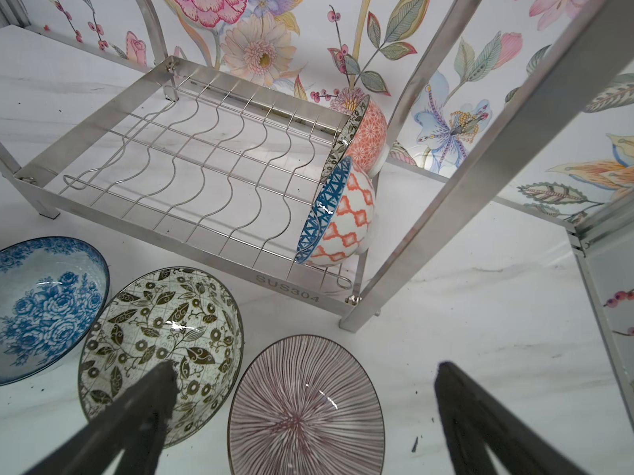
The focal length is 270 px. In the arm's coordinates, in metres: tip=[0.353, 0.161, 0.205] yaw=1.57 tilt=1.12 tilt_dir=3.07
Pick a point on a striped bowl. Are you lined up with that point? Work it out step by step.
Striped bowl: pixel (304, 415)
Spot straight below the gripper: (273, 412)
Gap right in the image ≈ 0.027 m
Gap up in the image ≈ -0.003 m
Image right, in the arm's axes = (cos(yaw), sin(yaw)) = (cos(1.57), sin(1.57)) = (0.001, 1.000)
Image up, in the arm's axes = (-sin(yaw), cos(yaw)) = (-1.000, 0.001)
Move = gap right × image right + gap up × image up = 0.027 × (0.001, 1.000) + (-0.003) × (-1.000, 0.001) = (0.003, 0.027) m
New position = tip + move = (0.353, 0.161) + (0.003, 0.027) = (0.356, 0.188) m
Distance to move = √(0.003² + 0.027²) = 0.027 m
Lined up (within 0.02 m)? 0.027 ≥ 0.02, so no
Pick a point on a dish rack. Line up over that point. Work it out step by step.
Dish rack: pixel (286, 288)
Spot straight below the gripper: (273, 412)
Gap right in the image ≈ 0.005 m
Gap up in the image ≈ 0.093 m
Image right, in the arm's axes = (cos(yaw), sin(yaw)) = (cos(1.57), sin(1.57)) = (0.001, 1.000)
Image up, in the arm's axes = (-sin(yaw), cos(yaw)) = (-1.000, 0.001)
Move = gap right × image right + gap up × image up = 0.005 × (0.001, 1.000) + 0.093 × (-1.000, 0.001) = (-0.093, 0.005) m
New position = tip + move = (0.353, 0.161) + (-0.093, 0.005) = (0.260, 0.166) m
Distance to move = √((-0.093)² + 0.005²) = 0.093 m
Lined up to begin with (within 0.02 m)? 0.093 ≥ 0.02, so no
